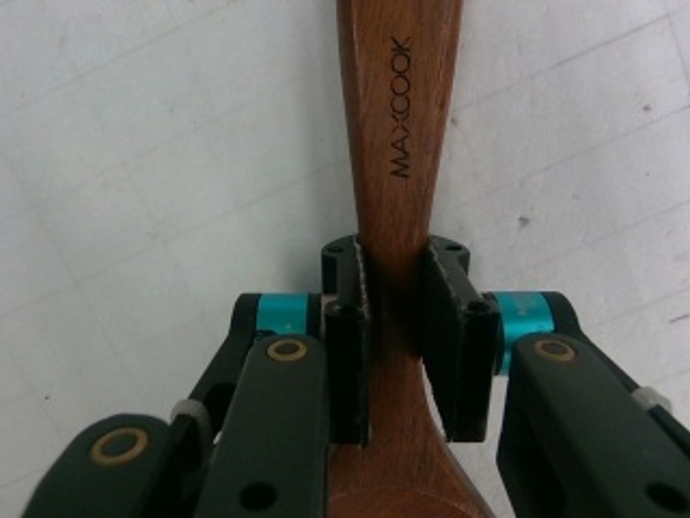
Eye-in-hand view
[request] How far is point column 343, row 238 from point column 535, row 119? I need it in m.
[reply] 0.047
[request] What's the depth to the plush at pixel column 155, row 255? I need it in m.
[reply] Not in view
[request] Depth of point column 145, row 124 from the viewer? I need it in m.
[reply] 0.099
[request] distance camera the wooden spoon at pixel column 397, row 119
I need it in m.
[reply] 0.080
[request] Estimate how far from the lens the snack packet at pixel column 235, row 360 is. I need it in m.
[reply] Snack packet not found
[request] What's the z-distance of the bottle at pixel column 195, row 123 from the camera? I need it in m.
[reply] Not found
